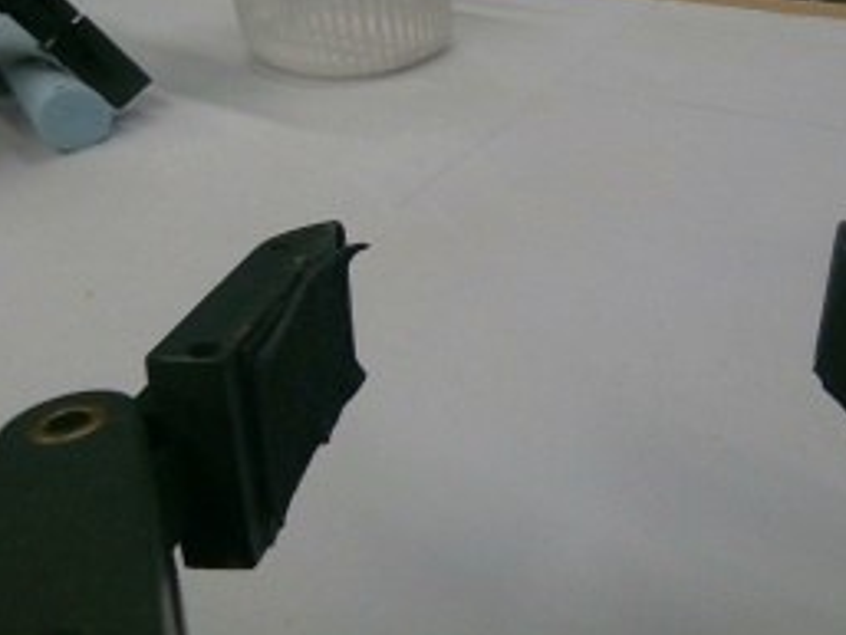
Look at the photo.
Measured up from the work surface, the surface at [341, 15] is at 0.04 m.
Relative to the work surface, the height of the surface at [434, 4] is 0.03 m.
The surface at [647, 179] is 0.00 m above the work surface.
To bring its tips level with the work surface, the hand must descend 0.08 m.
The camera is 0.15 m above the work surface.
